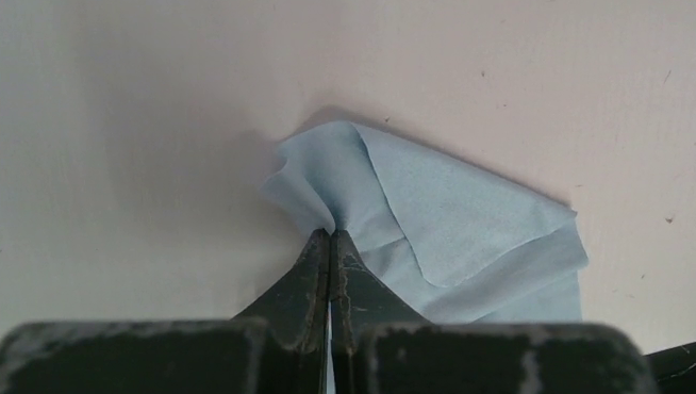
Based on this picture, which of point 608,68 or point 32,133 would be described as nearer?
point 32,133

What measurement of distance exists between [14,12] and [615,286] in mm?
239

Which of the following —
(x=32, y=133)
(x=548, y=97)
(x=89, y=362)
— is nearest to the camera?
(x=89, y=362)

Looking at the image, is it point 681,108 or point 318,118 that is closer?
point 318,118

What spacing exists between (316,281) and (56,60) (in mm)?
89

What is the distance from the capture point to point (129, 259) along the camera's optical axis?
5.35 inches

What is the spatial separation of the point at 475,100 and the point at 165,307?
12.3cm

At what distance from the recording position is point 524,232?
0.177 m

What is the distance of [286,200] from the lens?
0.145 metres

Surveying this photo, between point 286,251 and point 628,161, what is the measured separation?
0.467ft

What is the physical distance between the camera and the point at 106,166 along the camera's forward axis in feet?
0.417

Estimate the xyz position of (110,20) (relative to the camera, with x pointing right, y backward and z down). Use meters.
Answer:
(-0.063, -0.118, -0.046)

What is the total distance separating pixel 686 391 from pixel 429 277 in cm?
18.8

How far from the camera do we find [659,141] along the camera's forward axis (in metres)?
0.190

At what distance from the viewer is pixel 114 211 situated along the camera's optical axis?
0.131m

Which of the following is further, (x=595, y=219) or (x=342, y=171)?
(x=595, y=219)

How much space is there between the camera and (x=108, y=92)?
0.400ft

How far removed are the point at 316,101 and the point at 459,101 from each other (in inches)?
1.96

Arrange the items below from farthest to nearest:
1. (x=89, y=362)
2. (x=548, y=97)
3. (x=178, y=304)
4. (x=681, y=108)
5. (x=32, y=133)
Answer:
(x=681, y=108) → (x=548, y=97) → (x=178, y=304) → (x=32, y=133) → (x=89, y=362)

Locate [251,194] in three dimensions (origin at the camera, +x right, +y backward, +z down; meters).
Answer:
(-0.030, -0.142, -0.001)

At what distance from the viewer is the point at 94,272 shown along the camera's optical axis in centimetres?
13.4

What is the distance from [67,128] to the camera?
0.121m

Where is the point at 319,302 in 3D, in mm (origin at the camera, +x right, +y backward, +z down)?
(-5, -88, 20)
